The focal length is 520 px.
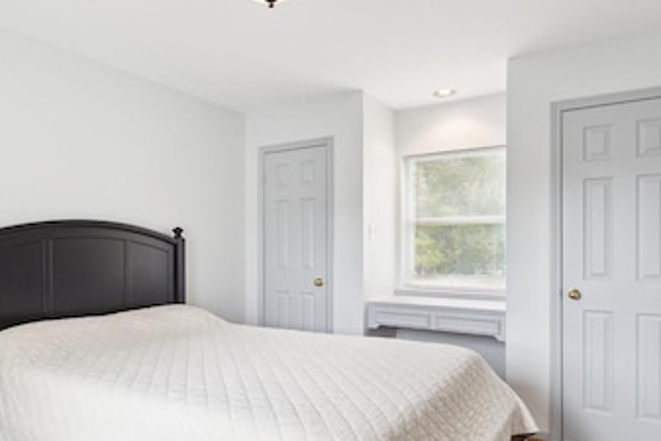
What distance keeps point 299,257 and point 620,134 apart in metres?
2.22

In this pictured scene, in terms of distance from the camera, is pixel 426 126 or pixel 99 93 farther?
pixel 426 126

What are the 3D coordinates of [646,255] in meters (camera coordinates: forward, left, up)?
(3.26, -1.70, -0.22)

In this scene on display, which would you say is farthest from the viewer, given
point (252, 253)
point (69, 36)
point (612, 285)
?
point (252, 253)

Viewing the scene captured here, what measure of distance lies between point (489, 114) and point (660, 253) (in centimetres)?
162

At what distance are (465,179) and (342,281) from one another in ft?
4.40

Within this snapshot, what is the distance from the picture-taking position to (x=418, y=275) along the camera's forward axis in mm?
4603

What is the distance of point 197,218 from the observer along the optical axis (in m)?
3.94

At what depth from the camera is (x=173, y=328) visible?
296 centimetres

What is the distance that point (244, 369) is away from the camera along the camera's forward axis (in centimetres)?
209

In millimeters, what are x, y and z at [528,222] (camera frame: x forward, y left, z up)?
(3518, -1175, -31)

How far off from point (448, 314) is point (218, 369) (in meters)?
2.14

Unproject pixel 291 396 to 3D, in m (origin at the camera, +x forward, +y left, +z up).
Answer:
(1.71, 0.14, -0.59)

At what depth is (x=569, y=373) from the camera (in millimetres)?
3376

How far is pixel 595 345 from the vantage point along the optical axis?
3338mm

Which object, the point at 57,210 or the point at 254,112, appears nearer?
the point at 57,210

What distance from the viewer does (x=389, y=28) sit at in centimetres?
301

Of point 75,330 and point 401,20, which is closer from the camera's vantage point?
point 75,330

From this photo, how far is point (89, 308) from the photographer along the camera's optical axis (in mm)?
2949

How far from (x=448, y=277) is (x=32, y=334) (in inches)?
127

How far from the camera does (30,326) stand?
93.3 inches

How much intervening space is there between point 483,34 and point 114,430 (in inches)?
110

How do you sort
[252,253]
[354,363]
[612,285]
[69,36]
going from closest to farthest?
[354,363] < [69,36] < [612,285] < [252,253]
